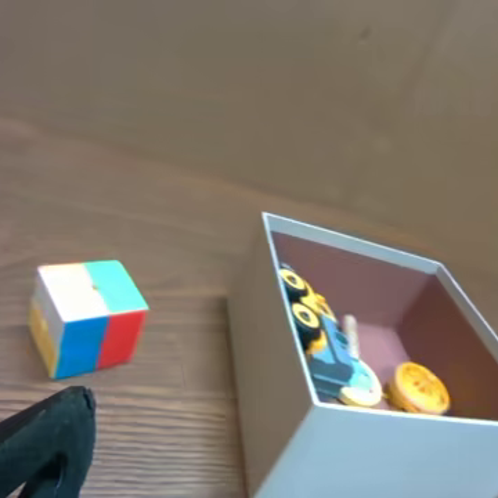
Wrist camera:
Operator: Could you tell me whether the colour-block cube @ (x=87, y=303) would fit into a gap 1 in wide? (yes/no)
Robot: No.
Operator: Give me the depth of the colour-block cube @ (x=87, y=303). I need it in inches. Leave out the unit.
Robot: 10.2
